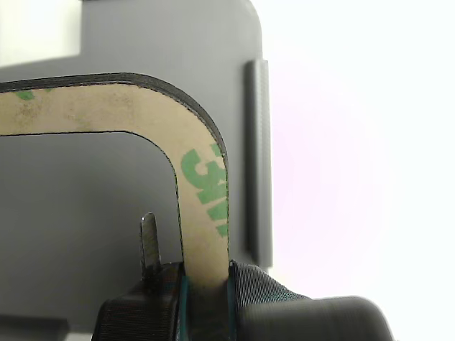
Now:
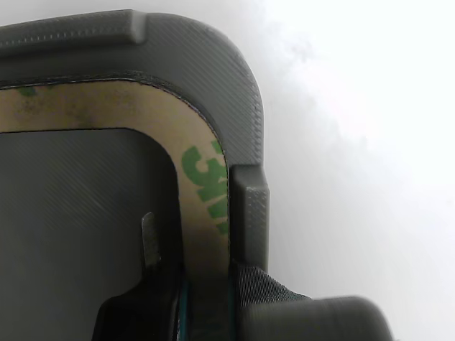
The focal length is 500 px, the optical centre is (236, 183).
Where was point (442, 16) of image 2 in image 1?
out of view
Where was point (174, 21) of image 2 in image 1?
out of view
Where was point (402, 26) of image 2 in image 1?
out of view
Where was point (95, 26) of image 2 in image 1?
out of view
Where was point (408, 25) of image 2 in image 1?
out of view
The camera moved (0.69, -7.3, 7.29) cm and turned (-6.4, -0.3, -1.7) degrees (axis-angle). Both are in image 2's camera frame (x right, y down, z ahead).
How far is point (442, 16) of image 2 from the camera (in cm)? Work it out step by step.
Match in image 1: out of view, so can't triangulate
Estimated depth ~ 18.1 cm
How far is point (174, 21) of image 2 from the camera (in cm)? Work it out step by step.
Match in image 1: out of view, so can't triangulate
Estimated depth ~ 13.1 cm
